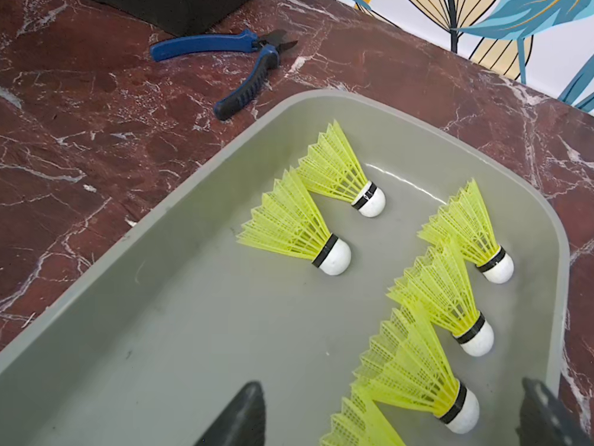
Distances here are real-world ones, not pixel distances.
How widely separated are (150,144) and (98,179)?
0.159 ft

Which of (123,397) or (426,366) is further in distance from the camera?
(123,397)

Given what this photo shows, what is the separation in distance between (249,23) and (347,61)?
5.13 inches

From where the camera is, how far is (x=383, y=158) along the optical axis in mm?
368

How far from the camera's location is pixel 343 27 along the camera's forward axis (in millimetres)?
518

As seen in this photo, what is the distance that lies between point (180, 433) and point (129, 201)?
17.1 cm

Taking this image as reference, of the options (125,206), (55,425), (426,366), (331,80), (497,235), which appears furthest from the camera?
(331,80)

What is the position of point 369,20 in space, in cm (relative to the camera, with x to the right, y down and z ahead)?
(10.2, -26.8, 53.3)

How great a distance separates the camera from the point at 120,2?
1.573 feet

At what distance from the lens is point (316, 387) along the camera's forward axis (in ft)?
0.91

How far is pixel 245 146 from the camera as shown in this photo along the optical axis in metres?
0.31

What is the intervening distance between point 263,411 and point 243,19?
1.627 ft

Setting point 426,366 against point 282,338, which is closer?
point 426,366

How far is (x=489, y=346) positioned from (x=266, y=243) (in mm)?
174

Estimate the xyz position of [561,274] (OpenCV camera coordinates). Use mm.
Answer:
(188, 36, 255)

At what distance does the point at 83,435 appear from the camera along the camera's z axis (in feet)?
0.87

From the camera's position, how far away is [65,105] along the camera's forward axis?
1.346ft

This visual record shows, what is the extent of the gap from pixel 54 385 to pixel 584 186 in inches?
18.59

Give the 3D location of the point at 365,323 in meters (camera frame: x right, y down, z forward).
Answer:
(0.053, 0.068, 0.299)

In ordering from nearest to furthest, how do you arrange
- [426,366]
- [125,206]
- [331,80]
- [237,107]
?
[426,366]
[125,206]
[237,107]
[331,80]

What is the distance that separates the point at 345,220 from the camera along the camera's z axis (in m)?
0.35

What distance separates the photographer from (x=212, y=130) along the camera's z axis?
0.40 m

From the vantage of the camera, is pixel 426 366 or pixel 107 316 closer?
pixel 426 366
